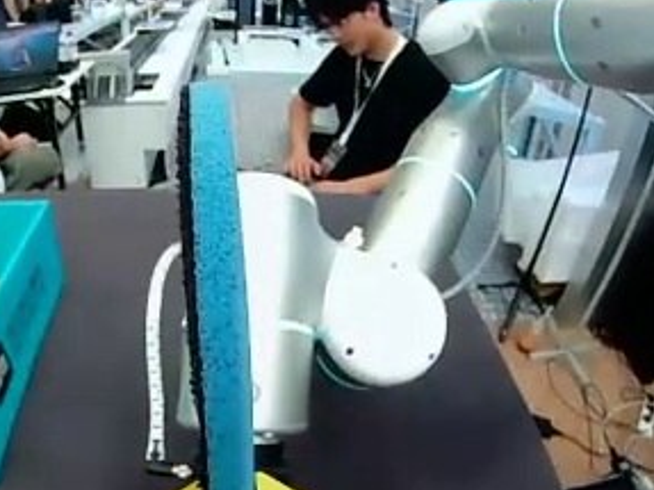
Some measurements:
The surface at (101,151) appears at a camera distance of 232.8 centimeters.
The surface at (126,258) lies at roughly 72.7 centimeters from the camera.
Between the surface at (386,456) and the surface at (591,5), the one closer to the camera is the surface at (591,5).
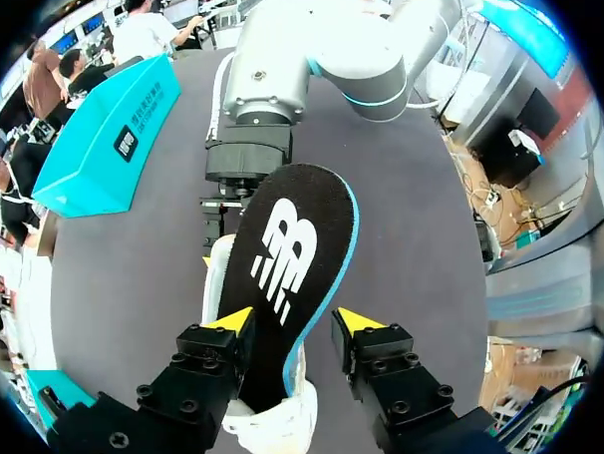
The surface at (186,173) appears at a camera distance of 31.9 centimeters.
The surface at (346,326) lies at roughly 8.9 centimeters from the camera.
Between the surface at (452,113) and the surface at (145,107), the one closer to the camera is the surface at (145,107).
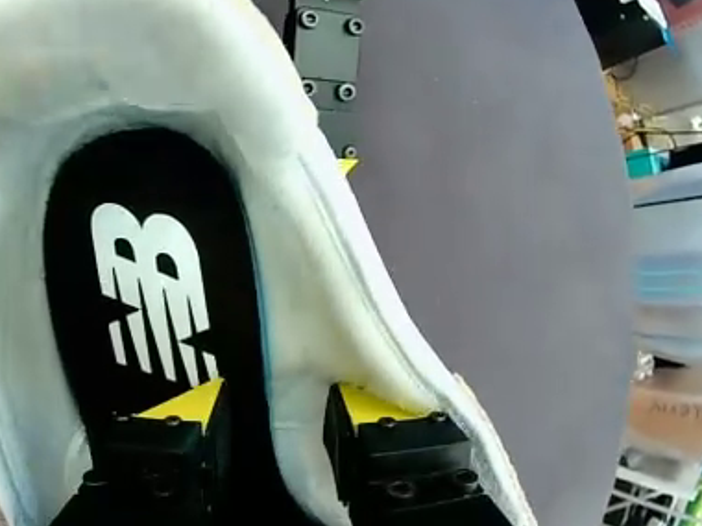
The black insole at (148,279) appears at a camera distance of 9.8 centimeters.
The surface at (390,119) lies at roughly 17.6 centimeters from the camera.
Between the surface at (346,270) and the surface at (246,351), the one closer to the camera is the surface at (346,270).
